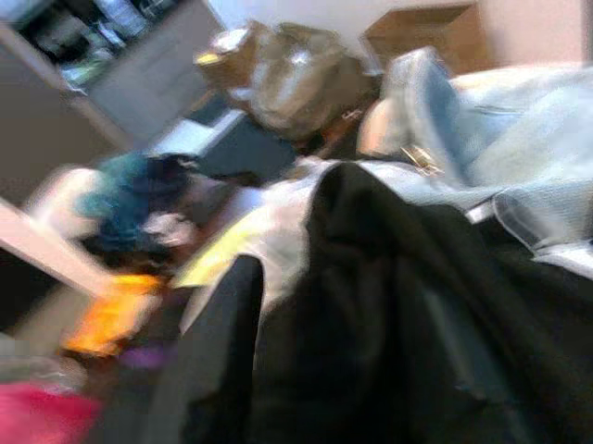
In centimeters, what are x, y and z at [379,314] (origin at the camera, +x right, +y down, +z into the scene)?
(2.0, 2.4, 9.5)

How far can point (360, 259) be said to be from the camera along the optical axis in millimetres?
107

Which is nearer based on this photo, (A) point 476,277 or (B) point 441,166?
(A) point 476,277

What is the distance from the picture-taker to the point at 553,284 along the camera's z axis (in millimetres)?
87

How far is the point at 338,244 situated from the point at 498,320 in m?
0.046

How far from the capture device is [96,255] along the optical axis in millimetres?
1047

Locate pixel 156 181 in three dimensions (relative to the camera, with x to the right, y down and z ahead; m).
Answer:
(-0.397, -0.107, 1.038)

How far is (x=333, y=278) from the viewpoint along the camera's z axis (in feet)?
0.355

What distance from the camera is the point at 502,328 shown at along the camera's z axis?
0.248 feet

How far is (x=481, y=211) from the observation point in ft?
0.355

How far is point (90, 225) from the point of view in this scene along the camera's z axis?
1.078 metres

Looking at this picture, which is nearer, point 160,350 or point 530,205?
point 530,205

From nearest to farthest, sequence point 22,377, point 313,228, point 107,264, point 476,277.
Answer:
point 476,277 < point 313,228 < point 22,377 < point 107,264

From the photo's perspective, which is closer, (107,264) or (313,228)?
(313,228)

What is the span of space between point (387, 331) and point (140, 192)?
1.057m

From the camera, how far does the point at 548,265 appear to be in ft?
0.294

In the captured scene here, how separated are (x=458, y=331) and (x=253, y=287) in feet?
0.160

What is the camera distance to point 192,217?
574 mm

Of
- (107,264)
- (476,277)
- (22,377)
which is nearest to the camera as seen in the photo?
(476,277)

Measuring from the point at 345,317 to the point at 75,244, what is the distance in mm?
1160

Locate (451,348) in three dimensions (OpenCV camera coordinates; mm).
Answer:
(30, 25, 73)

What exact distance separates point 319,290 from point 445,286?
1.46 inches
